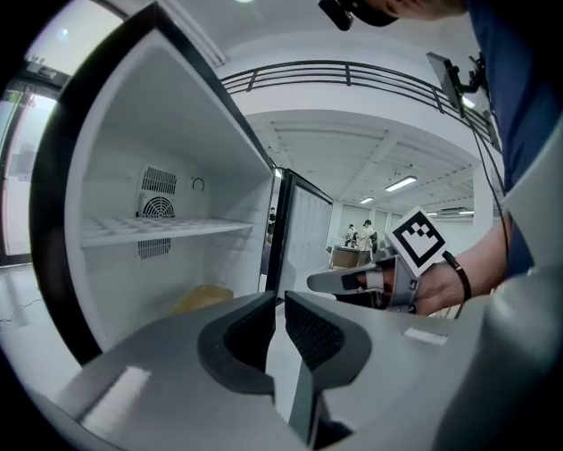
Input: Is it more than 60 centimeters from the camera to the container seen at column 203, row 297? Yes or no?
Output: no
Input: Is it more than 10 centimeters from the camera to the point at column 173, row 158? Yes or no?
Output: yes
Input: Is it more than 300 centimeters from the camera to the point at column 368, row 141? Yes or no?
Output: no
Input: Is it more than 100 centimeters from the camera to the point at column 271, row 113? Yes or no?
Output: yes
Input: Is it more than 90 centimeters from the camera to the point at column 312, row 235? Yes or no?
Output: no
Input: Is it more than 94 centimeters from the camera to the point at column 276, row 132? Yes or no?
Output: yes
